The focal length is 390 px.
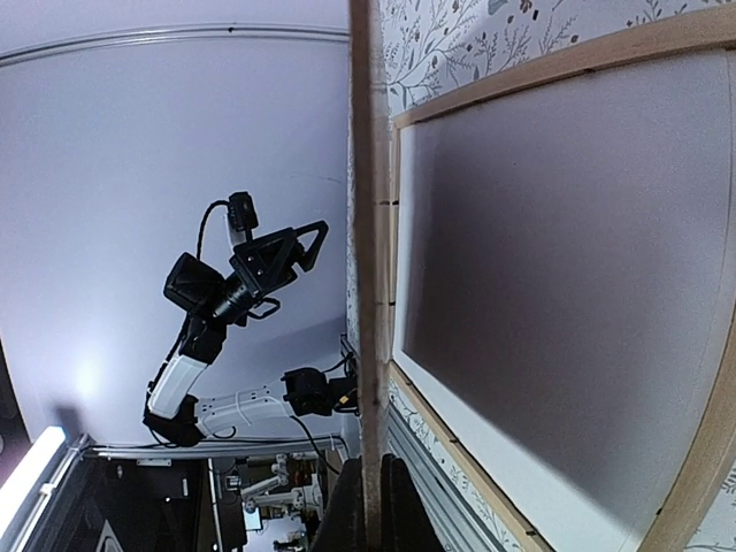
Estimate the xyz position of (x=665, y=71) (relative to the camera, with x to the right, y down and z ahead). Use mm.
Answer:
(151, -103, 142)

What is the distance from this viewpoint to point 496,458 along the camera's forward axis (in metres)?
0.30

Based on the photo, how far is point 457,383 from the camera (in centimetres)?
37.7

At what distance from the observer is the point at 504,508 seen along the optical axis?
0.26 metres

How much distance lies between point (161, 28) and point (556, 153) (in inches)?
35.06

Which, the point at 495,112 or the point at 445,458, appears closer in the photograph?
the point at 495,112

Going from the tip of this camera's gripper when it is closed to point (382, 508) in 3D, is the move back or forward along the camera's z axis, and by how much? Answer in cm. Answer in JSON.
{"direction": "back", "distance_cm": 2.3}

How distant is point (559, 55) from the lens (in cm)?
19.5

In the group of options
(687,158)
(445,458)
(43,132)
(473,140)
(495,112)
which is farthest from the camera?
(43,132)

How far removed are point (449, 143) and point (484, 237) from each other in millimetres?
112

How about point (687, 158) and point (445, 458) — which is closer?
point (687, 158)

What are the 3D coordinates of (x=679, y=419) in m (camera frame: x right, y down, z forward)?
(0.159, 0.075, 0.149)

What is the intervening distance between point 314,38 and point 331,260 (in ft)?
1.76

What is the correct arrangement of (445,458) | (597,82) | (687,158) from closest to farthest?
(687,158) < (597,82) < (445,458)

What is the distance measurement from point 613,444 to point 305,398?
1.875 ft

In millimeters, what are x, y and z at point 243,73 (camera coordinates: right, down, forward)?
(-291, -461, 787)

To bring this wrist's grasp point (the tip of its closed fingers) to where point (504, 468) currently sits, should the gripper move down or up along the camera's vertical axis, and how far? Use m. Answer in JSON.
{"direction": "down", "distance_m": 0.111}

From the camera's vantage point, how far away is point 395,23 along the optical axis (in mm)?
508

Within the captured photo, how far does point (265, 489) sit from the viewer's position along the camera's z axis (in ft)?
4.37

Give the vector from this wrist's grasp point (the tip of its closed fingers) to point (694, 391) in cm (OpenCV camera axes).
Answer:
(15.9, 0.6, 4.9)

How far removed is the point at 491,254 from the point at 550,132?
116 millimetres

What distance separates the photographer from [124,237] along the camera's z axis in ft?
2.51

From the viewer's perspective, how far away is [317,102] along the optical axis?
33.19 inches

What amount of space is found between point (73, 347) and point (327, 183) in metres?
0.74

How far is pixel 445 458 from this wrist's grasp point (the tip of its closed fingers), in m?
0.37

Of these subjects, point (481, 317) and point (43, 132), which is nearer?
point (481, 317)

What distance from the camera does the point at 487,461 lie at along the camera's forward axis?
12.36 inches
